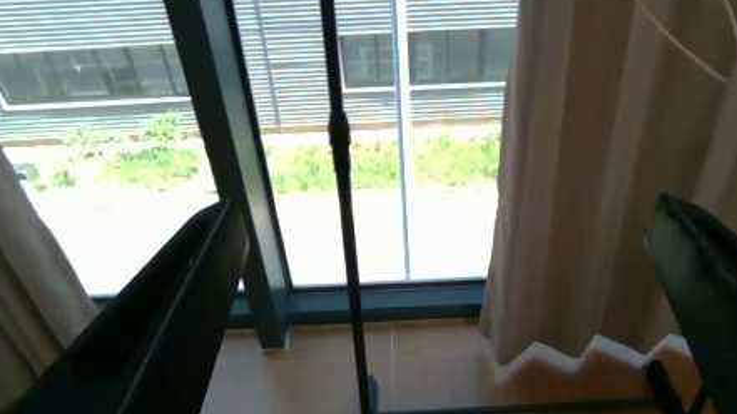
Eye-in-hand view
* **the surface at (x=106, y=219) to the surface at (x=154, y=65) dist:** 0.49 meters
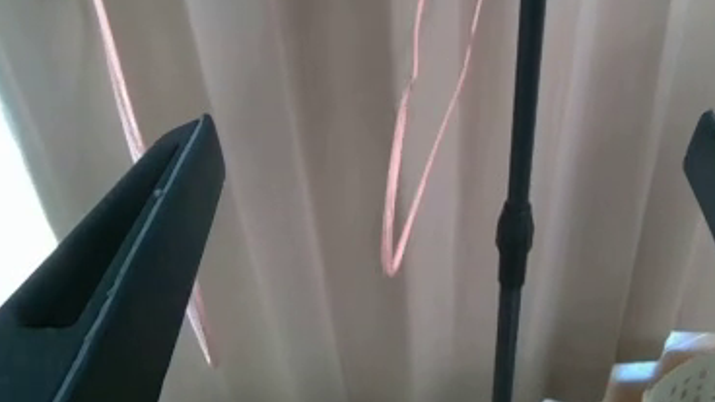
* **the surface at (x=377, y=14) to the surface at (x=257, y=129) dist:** 0.18 meters
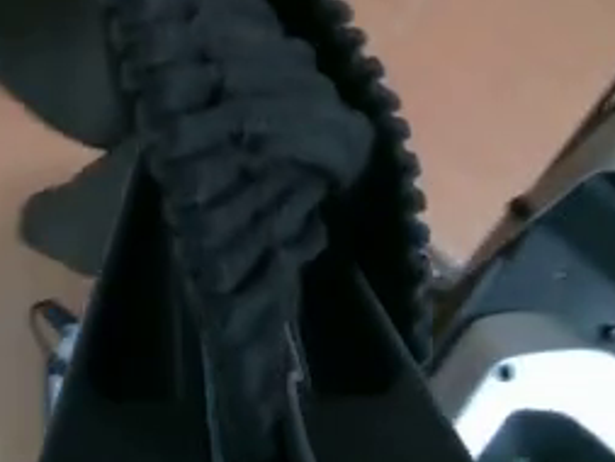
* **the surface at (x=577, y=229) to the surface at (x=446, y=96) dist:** 1.01 meters
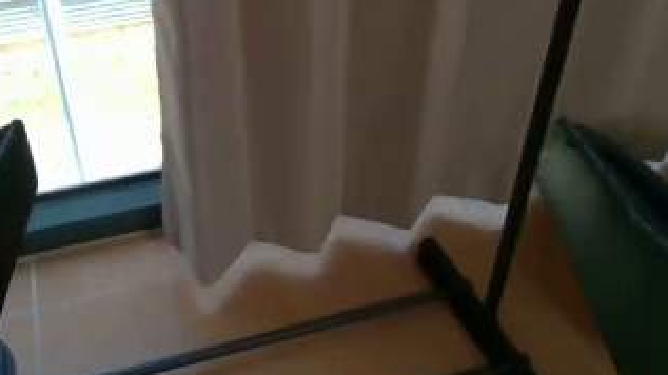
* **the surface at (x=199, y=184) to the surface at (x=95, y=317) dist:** 0.32 meters
